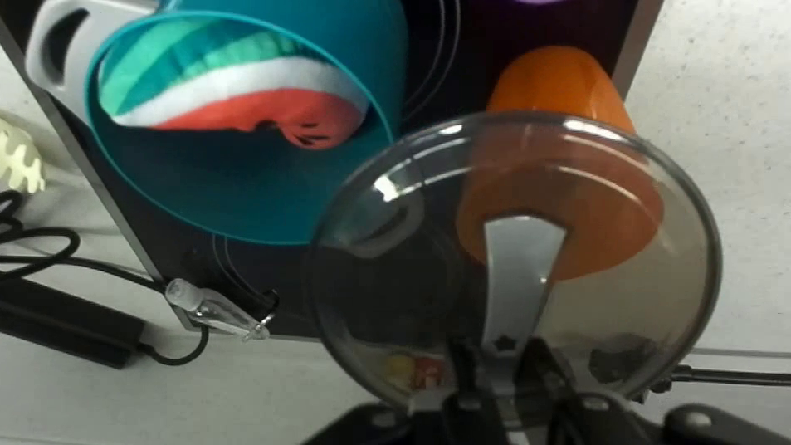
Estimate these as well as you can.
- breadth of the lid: 6.3 centimetres.
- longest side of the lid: 10.3 centimetres.
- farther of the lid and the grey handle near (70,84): The grey handle.
